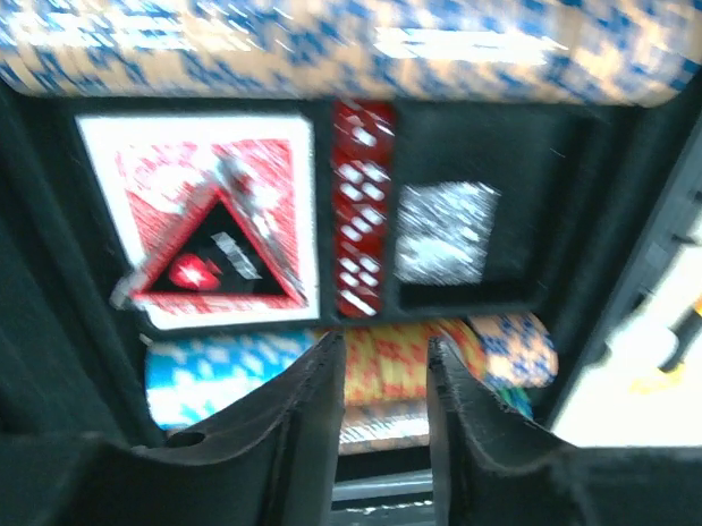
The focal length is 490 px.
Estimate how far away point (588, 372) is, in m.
0.23
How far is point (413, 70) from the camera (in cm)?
12.4
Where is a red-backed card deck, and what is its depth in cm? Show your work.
Position in the image: (212, 223)
Edges: (113, 223), (313, 214)
Apparent span = sqrt((313 - 113)^2 + (223 - 214)^2) = 200 px
Real span ≈ 6.5 cm
Distance from the camera = focal length * real span / apparent span = 490 * 6.5 / 200 = 15.9 cm
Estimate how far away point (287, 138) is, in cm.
15.3
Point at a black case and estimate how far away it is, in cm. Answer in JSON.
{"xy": [597, 170], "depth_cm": 18.3}
